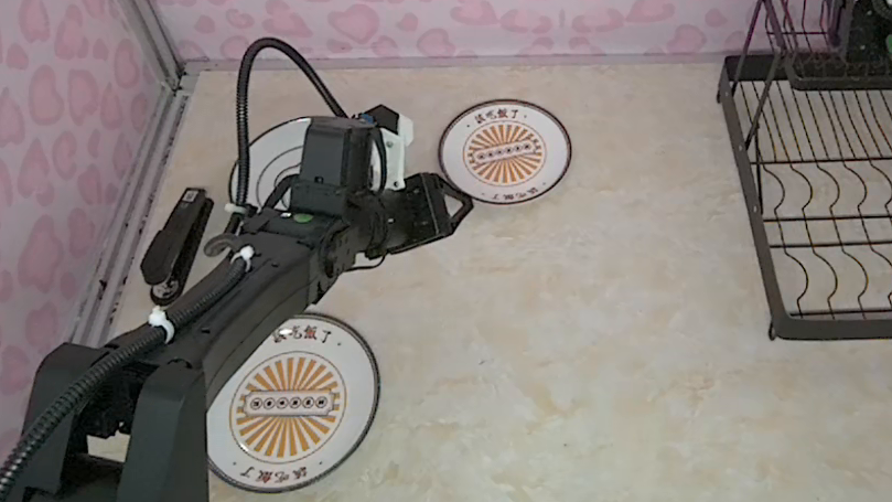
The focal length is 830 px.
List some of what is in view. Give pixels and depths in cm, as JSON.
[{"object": "black stapler", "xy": [193, 209], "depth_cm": 104.6}]
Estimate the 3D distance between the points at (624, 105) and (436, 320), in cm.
41.1
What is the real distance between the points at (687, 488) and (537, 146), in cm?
46.9
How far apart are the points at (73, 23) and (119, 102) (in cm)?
14.9
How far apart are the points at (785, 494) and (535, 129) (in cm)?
54.1
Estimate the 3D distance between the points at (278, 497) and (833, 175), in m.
0.76
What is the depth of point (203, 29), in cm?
122.7
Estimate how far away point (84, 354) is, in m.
0.47
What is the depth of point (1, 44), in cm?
89.5
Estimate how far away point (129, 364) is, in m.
0.48
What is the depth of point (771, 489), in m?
0.85
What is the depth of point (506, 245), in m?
1.04
